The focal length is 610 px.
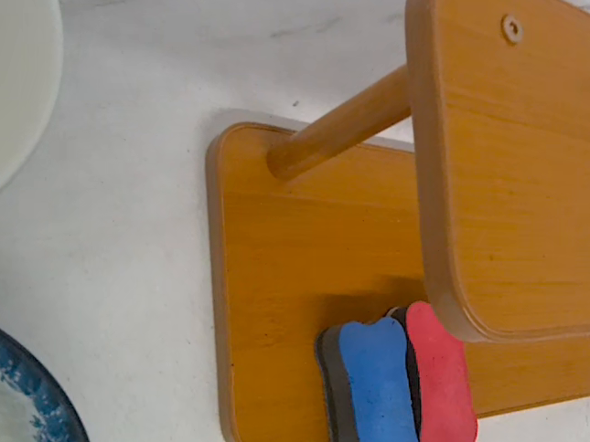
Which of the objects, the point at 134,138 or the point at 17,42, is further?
the point at 134,138

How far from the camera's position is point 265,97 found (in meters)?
0.299

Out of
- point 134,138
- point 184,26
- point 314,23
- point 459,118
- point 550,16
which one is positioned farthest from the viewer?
point 314,23

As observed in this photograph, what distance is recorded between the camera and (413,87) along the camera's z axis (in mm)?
159

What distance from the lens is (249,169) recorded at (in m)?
0.278

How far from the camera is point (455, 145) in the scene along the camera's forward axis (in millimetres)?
153

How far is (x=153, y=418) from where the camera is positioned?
244 mm

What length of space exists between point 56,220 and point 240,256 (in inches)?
2.71

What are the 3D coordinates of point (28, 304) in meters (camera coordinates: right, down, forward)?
(-0.090, 0.029, 0.231)

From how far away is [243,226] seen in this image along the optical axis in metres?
0.271

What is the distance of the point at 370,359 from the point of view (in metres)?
0.262

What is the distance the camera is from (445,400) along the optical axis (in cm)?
28.3

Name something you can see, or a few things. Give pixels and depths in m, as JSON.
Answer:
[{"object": "blue bone-shaped foam eraser", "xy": [376, 405], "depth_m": 0.258}]

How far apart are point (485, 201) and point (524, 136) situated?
0.087ft

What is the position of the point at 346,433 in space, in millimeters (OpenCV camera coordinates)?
(23, 86, 257)

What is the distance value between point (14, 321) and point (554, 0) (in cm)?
20.3

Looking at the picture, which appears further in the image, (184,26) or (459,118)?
(184,26)
